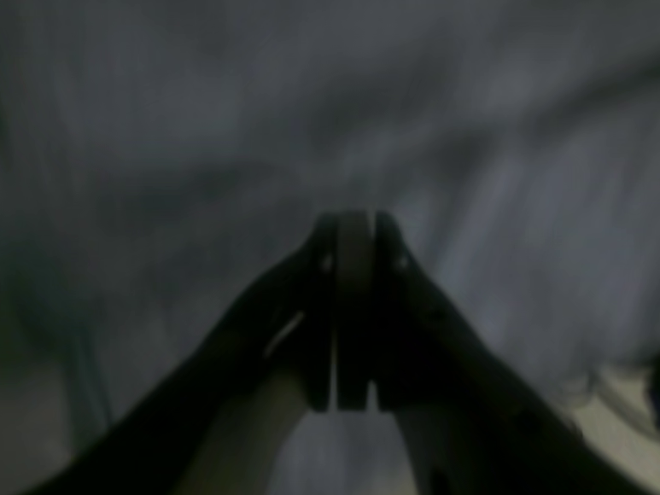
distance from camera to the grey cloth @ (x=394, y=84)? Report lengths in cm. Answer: Close to 15.4cm.
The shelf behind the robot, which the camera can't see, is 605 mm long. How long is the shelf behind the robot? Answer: 605 mm
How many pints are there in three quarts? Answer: Six pints
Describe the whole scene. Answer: The picture is dim and blurry, and most of it is filled by a dark grey, wrinkled surface that looks like cloth. A black gripper comes up from the bottom toward the centre. There is a greenish area on the left and a light tan patch with a dark, cable-like curve at the lower right.
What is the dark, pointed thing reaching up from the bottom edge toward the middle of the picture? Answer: It looks like the camera's own gripper, with its two dark jaws close together.
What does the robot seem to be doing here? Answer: Probably handling fabric
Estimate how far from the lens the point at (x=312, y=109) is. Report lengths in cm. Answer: Somewhere near 15.5cm.
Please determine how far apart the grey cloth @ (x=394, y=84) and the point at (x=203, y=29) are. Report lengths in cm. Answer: Roughly 6.4cm.
